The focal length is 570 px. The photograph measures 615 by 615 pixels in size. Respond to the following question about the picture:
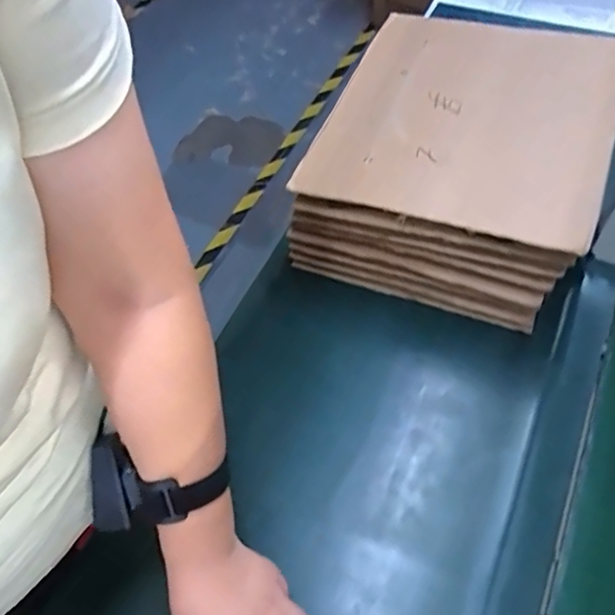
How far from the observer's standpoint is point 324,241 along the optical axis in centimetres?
66.6

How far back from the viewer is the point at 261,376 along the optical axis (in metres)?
0.67

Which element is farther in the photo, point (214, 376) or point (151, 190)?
point (214, 376)

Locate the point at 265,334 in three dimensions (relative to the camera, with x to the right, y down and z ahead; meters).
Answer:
(-0.050, 0.034, 0.691)

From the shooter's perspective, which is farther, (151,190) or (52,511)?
(52,511)

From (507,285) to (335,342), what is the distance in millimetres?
204

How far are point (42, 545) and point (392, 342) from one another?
40.9 cm

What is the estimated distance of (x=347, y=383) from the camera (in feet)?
2.12

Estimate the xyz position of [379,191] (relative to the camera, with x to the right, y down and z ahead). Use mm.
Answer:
(76, -119, 606)

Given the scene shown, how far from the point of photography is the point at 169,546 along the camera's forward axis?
0.42m

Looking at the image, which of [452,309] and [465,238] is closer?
[465,238]

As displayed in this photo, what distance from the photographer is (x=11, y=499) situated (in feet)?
1.23

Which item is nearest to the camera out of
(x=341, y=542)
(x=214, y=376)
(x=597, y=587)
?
(x=214, y=376)

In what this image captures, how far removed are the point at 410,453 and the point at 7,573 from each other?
357 millimetres

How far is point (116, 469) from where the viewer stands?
42.4cm

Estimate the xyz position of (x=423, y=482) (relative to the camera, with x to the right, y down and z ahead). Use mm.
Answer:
(114, 172, 546)

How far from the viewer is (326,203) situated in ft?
2.01

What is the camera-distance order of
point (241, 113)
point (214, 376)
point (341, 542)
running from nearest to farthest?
1. point (214, 376)
2. point (341, 542)
3. point (241, 113)

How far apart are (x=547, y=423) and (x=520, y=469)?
0.06 metres

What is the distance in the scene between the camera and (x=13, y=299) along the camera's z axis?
259 mm

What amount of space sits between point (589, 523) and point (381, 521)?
26.7 centimetres

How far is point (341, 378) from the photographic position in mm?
652

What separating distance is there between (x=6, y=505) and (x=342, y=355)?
38.1 cm
